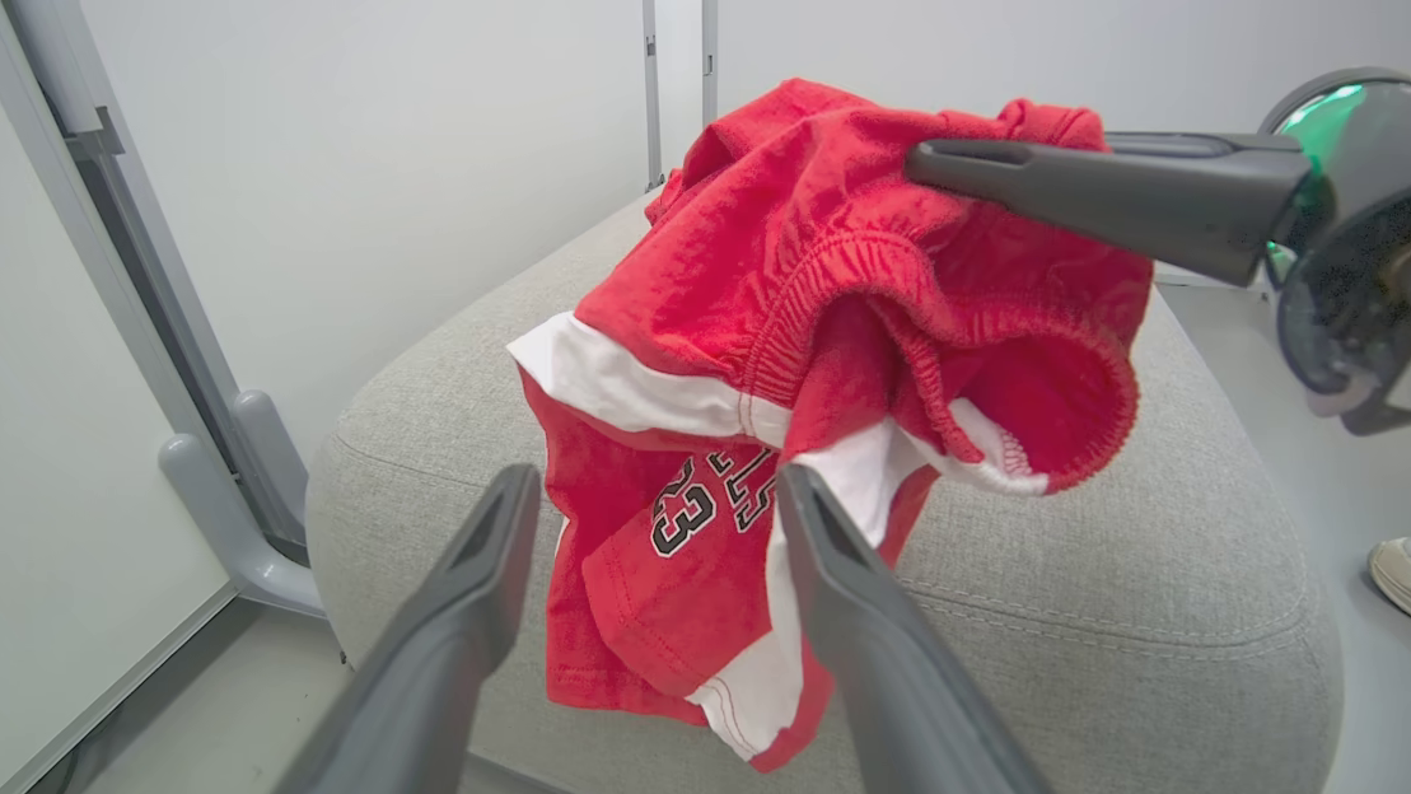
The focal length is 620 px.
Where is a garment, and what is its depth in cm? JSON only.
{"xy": [844, 322], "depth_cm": 16.5}
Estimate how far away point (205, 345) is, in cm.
55.7
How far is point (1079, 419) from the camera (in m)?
0.164
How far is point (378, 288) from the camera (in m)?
0.738
